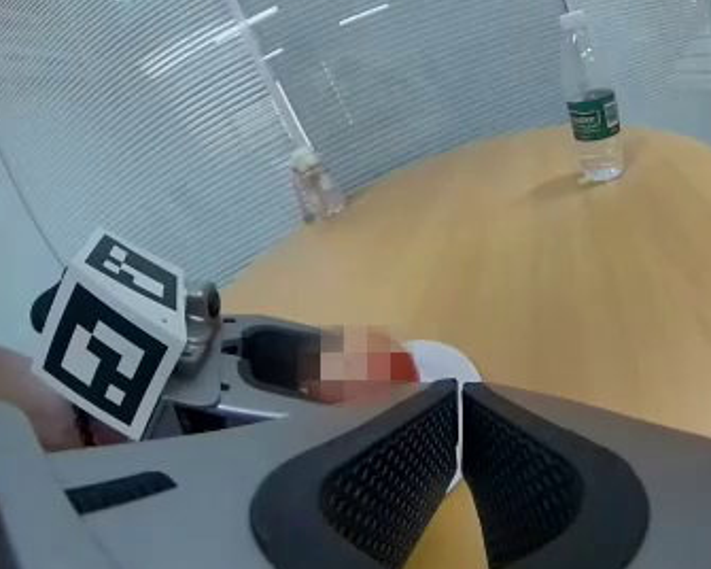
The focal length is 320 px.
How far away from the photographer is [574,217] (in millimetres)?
311

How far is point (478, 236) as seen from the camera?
396mm

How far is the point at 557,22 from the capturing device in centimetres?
73.1

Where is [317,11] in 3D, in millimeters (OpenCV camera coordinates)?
(-168, -775, 764)

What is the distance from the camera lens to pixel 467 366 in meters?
0.243

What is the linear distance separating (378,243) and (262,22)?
2.599 feet

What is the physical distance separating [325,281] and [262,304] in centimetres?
14.0

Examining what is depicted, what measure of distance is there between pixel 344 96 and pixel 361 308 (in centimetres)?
76.2

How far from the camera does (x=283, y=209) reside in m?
1.057

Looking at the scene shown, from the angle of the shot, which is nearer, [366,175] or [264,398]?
[264,398]

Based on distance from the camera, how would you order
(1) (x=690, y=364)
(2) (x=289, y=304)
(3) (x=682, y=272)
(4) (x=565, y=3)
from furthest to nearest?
1. (4) (x=565, y=3)
2. (2) (x=289, y=304)
3. (3) (x=682, y=272)
4. (1) (x=690, y=364)

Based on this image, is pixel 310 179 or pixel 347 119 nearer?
pixel 310 179

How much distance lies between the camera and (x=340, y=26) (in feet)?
2.576

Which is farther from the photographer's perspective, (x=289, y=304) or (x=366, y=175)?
(x=366, y=175)

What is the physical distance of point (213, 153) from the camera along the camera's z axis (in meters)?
0.965

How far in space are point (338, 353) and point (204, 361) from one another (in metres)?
0.086

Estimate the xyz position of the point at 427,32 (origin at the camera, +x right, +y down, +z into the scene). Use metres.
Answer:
(0.176, -0.769, 0.785)

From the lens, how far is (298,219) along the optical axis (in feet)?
3.541

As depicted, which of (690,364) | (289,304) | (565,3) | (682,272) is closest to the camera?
(690,364)

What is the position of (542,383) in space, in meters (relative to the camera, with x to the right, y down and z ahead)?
(0.127, 0.076, 0.203)

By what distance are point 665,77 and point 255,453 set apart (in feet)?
5.882

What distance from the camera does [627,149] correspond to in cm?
34.4

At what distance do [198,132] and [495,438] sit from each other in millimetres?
1118
